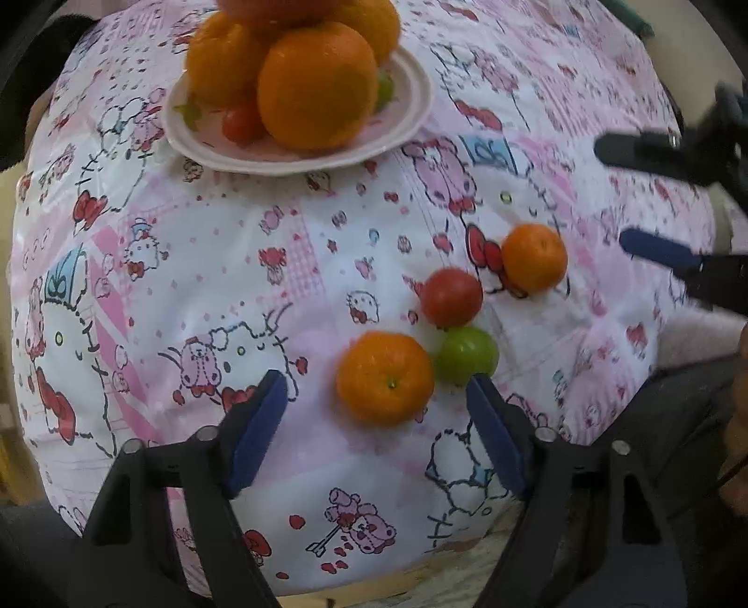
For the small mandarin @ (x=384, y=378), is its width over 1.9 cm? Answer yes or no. yes
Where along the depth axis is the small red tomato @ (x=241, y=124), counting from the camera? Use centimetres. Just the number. 14
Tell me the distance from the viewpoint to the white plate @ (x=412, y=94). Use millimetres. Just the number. 174
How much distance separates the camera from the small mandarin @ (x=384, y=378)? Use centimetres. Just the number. 11
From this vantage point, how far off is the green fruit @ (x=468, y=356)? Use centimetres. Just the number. 13
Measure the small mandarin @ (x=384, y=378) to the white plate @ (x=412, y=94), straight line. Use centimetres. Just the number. 20
